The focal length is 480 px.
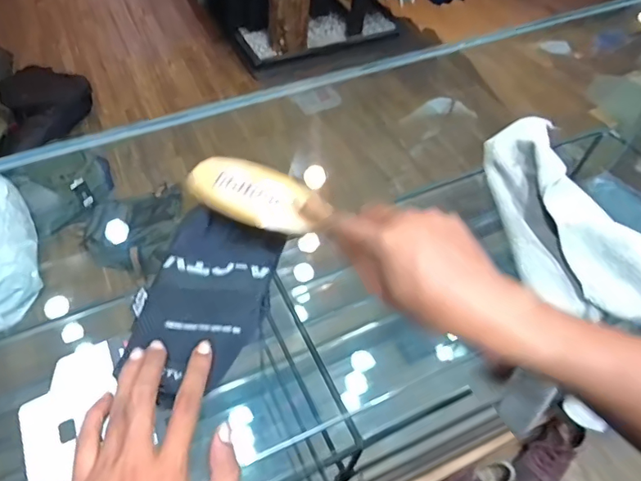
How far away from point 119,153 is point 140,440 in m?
1.892

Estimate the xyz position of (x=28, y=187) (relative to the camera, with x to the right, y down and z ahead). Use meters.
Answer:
(-1.070, -0.191, 1.623)

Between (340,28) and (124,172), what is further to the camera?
(340,28)

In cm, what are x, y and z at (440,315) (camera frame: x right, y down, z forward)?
(8.3, 5.2, 36.0)

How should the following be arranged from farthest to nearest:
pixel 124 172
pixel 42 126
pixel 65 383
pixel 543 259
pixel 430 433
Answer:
pixel 124 172, pixel 42 126, pixel 430 433, pixel 543 259, pixel 65 383

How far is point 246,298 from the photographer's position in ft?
1.317

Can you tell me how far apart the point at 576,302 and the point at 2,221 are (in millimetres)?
1607

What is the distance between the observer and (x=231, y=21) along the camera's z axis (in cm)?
243.5

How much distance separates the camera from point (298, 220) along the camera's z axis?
1.355ft

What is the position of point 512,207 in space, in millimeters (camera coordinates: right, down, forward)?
(187, -35, 503)

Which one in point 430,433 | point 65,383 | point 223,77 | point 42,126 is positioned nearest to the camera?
point 65,383

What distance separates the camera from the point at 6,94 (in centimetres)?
202.0

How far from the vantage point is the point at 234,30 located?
2.494 meters

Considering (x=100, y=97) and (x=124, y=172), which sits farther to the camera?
(x=100, y=97)

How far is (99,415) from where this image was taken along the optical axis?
0.335m

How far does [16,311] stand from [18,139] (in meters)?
0.747

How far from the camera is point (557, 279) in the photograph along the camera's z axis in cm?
46.1

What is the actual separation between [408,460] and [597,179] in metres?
0.876

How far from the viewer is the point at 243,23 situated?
7.928 feet

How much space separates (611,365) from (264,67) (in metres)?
2.412

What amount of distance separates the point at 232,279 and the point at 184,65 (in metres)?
2.319

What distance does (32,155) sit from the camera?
20.44 inches

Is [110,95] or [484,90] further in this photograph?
[484,90]
